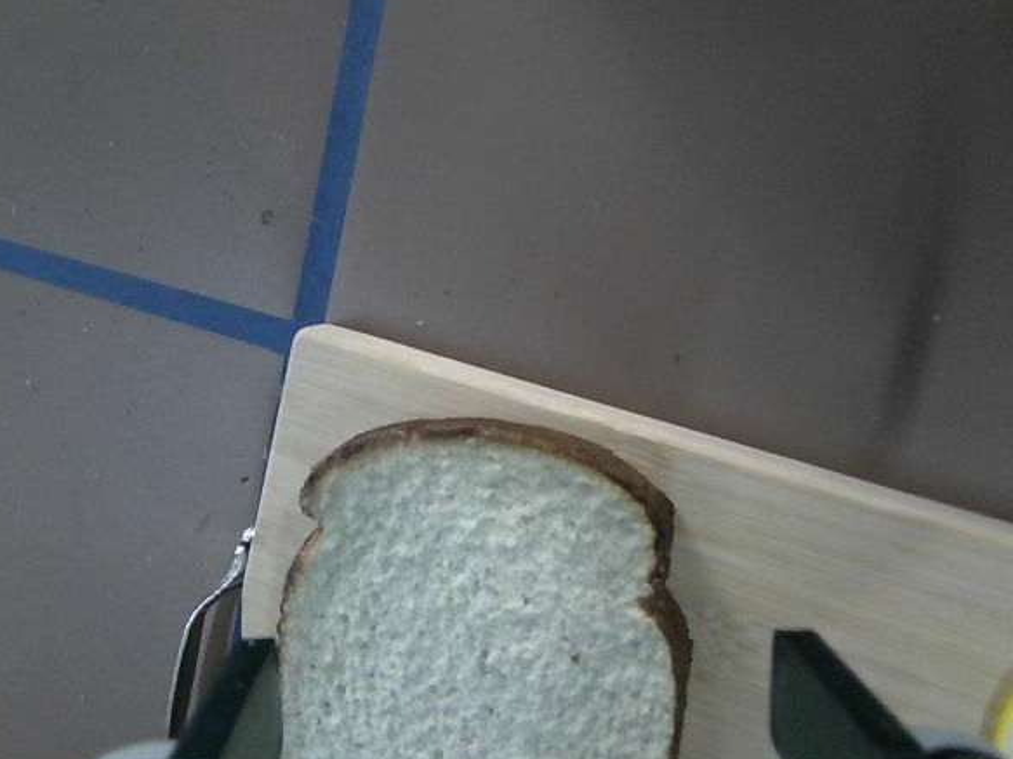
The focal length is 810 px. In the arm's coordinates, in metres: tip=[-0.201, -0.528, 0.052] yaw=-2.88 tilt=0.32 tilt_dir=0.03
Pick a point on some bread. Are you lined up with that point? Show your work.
Bread: at (482, 622)
Where the gripper would land: (544, 612)
Offset right in the picture ≈ -0.015 m
Offset up in the picture ≈ -0.004 m
Picture right, in the arm's axes = (cos(yaw), sin(yaw)) = (cos(-2.88), sin(-2.88)) = (-0.966, -0.259)
Picture up, in the arm's axes = (-sin(yaw), cos(yaw)) = (0.259, -0.966)
Move = offset right × picture right + offset up × picture up = -0.015 × (-0.966, -0.259) + (-0.004) × (0.259, -0.966) = (0.013, 0.008) m
Target = tip + move = (-0.201, -0.528) + (0.013, 0.008) = (-0.188, -0.520) m
Length of the move = √(0.013² + 0.008²) = 0.015 m
Lined up (within 0.02 m)? 0.015 < 0.02, so yes
